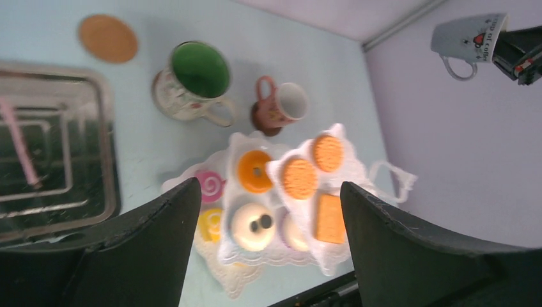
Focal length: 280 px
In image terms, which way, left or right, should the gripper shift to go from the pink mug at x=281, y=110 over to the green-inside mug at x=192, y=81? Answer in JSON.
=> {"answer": "left"}
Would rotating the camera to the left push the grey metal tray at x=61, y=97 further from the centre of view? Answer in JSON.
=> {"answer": "no"}
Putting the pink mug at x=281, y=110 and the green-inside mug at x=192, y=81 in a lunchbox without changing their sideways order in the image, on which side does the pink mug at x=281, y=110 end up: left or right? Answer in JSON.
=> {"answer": "right"}
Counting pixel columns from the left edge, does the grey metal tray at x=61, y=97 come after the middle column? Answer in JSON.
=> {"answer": "no"}
